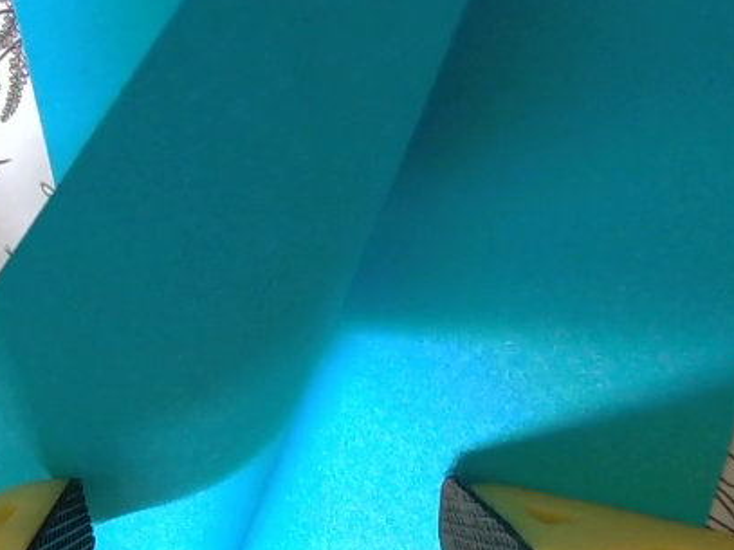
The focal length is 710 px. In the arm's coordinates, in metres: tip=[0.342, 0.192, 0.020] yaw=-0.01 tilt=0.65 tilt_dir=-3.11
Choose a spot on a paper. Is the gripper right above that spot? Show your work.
Paper: at (554, 260)
Where the gripper would land: (321, 461)
Error right in the image ~ 0.026 m
Error up in the image ~ 0.040 m
Image right, in the arm's axes = (cos(yaw), sin(yaw)) = (cos(-0.01), sin(-0.01)) = (1.000, -0.010)
Image up, in the arm's axes = (-sin(yaw), cos(yaw)) = (0.010, 1.000)
Move = error right * image right + error up * image up = 0.026 * (1.000, -0.010) + 0.040 * (0.010, 1.000) = (0.026, 0.040) m
Goal = tip + move = (0.342, 0.192) + (0.026, 0.040) = (0.368, 0.232) m
Distance to move = sqrt(0.026**2 + 0.040**2) = 0.048 m
Lined up (within 0.02 m)? 0.048 >= 0.02, so no
